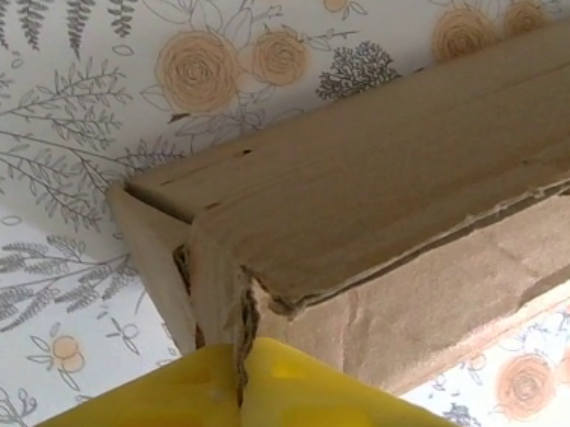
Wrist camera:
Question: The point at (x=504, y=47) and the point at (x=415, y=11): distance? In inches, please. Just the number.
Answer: 1.9

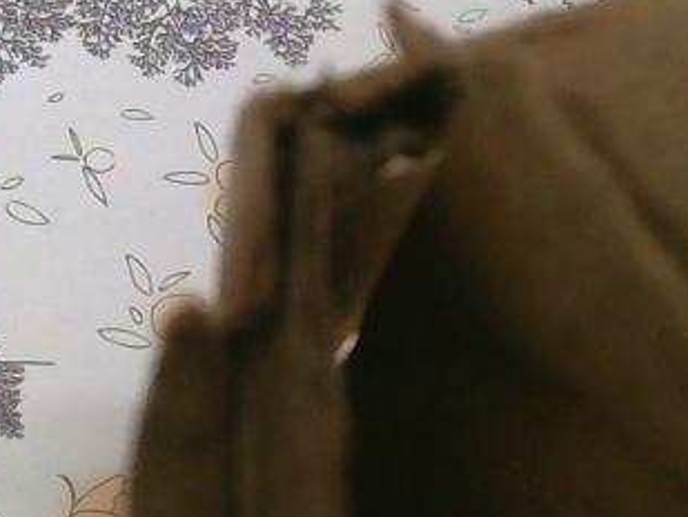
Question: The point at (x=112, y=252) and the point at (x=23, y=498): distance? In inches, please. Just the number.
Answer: 2.1

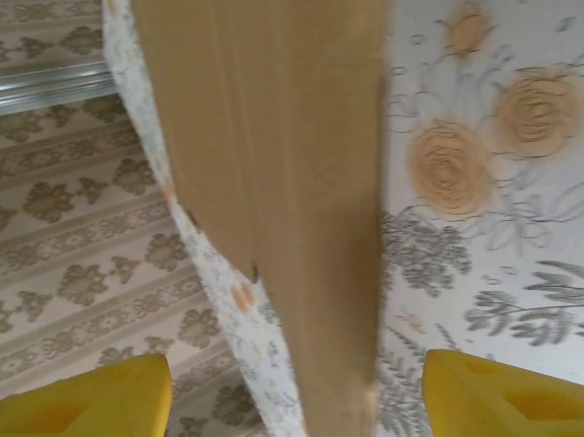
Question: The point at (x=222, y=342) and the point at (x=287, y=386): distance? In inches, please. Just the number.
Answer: 10.4

